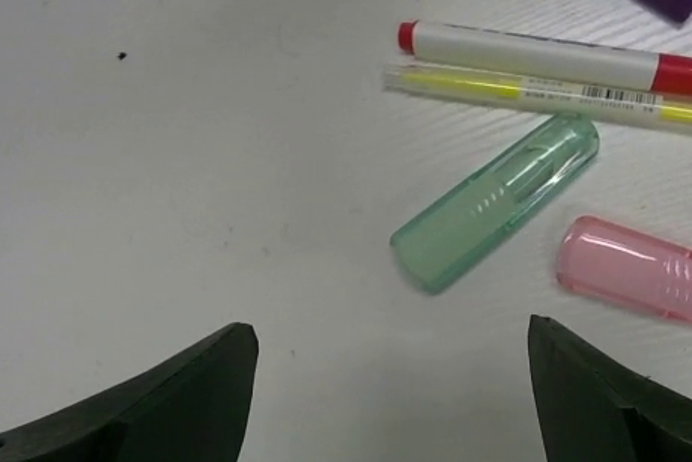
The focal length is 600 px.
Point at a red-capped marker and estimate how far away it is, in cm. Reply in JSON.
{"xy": [575, 57], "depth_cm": 20.8}
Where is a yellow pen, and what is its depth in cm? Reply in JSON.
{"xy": [605, 104], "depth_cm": 21.1}
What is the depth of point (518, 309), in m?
0.226
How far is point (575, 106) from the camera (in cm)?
21.5
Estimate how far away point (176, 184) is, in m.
0.260
